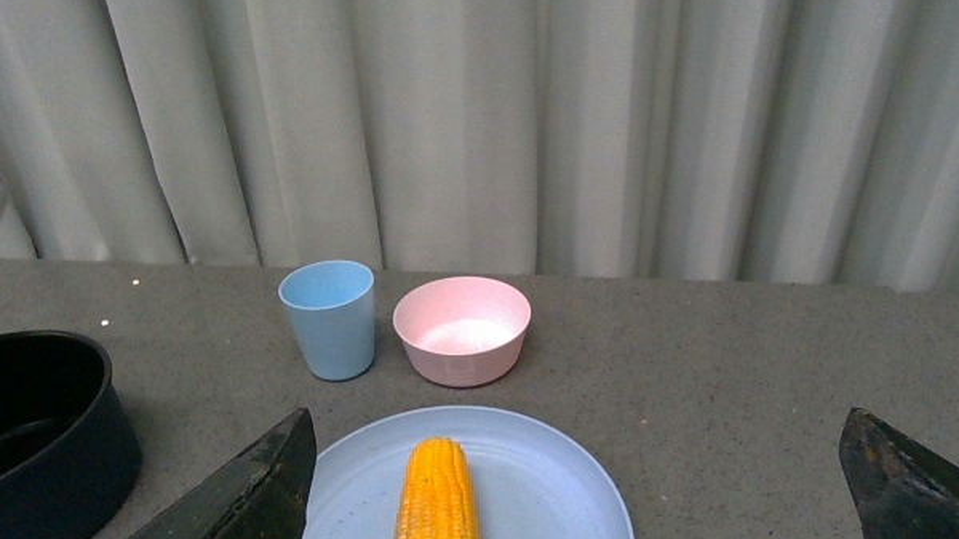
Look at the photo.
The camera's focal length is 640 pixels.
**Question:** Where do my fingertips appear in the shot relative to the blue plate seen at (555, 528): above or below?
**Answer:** above

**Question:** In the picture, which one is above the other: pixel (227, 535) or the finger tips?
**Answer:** the finger tips

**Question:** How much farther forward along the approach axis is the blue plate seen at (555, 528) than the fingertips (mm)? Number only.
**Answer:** 198

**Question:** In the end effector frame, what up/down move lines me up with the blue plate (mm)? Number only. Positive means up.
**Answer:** -272

